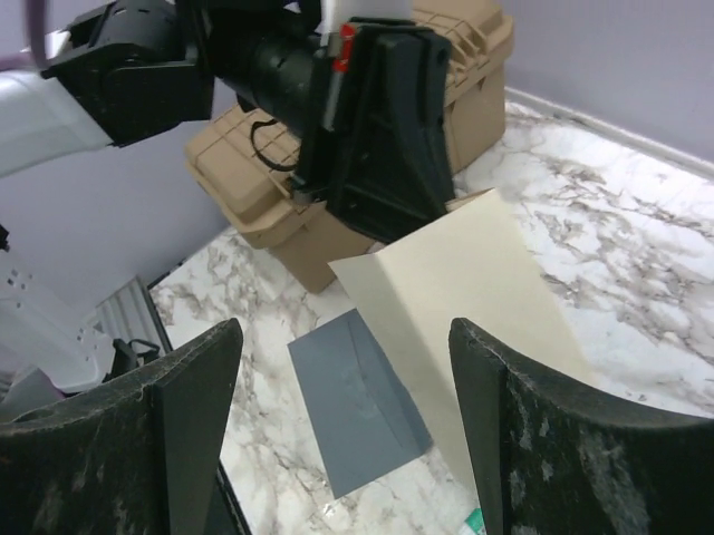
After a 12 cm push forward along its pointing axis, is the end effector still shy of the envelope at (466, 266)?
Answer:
No
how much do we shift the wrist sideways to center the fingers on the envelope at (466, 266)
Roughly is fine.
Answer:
6 cm right
